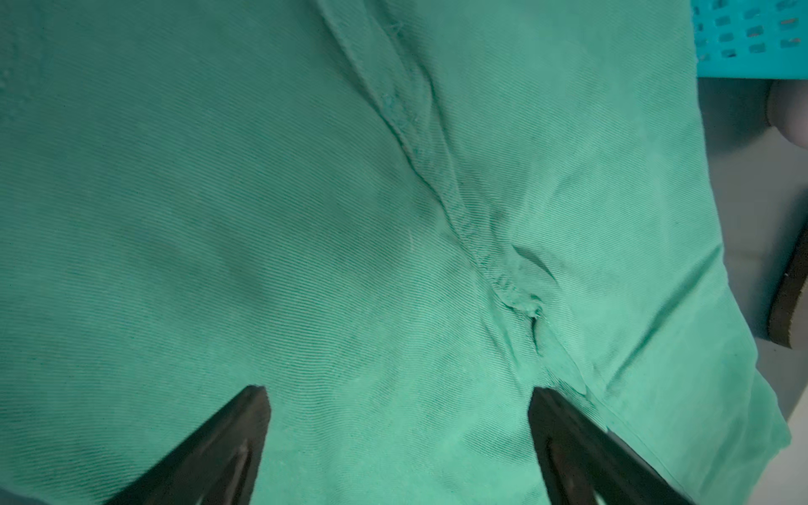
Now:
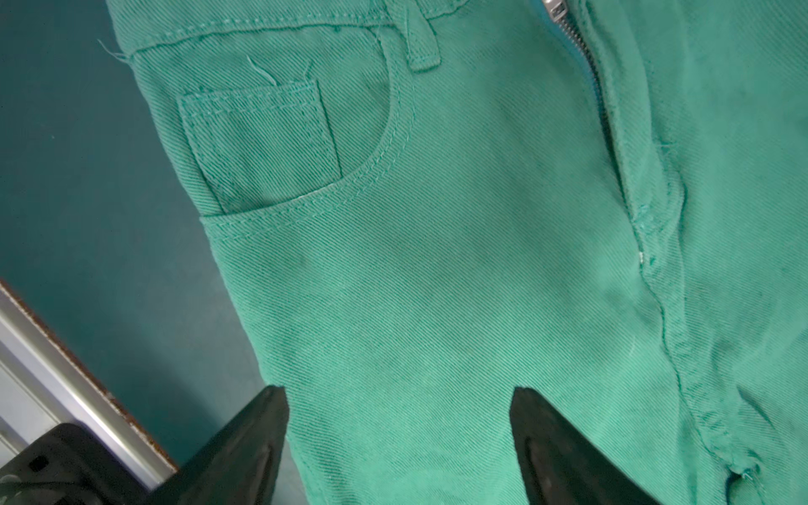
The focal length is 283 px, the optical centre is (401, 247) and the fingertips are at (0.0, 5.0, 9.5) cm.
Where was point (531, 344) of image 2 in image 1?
[325, 271]
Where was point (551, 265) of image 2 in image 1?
[318, 180]
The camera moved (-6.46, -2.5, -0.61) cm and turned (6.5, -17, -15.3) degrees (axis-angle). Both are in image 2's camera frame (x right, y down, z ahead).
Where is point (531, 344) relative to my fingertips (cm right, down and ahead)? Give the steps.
Match in image 1: (325, 271)
Lens distortion: small
Corrected for the turn = (325, 271) rotated by (-6.5, 17, 15.3) degrees = (402, 293)
Disparity in x = 402 − 531 = -129 px
Pixels from centre = 402 − 401 = 1 px
Depth = (focal length × move right − pixels from centre × move ahead) / disparity = (283 × (-6.46) − 1 × (-0.61)) / (-129) = (-1828.18 − (-0.61)) / (-129) = -1827.57 / (-129) = 14.2 cm
Right of the camera ≈ 6.5 cm
Down from the camera ≈ 4.5 cm
From the fingertips = (right, down, depth) − fingertips = (6.5, 4.5, 14.2) − (0.0, 5.0, 9.5) = (6.5, -0.5, 4.7) cm
Would closing now pinch that exact spot? no
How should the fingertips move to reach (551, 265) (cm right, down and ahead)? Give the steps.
Match in image 1: (318, 180)
Lens distortion: small
Corrected for the turn = (318, 180) rotated by (-6.5, 17, 15.3) degrees = (419, 207)
Disparity in x = 419 − 551 = -132 px
Pixels from centre = 419 − 401 = 18 px
Depth = (focal length × move right − pixels from centre × move ahead) / disparity = (283 × (-6.46) − 18 × (-0.61)) / (-132) = (-1828.18 − (-10.98)) / (-132) = -1817.2 / (-132) = 13.8 cm
Right of the camera = (x − centre x) × depth / focal length = (551 − 401) × 13.8 / 283 = 7.3 cm
Down from the camera = (y − centre y) × depth / focal length = (265 − 247) × 13.8 / 283 = 0.9 cm
From the fingertips = (right, down, depth) − fingertips = (7.3, 0.9, 13.8) − (0.0, 5.0, 9.5) = (7.3, -4.1, 4.3) cm
Would closing now pinch that exact spot? no
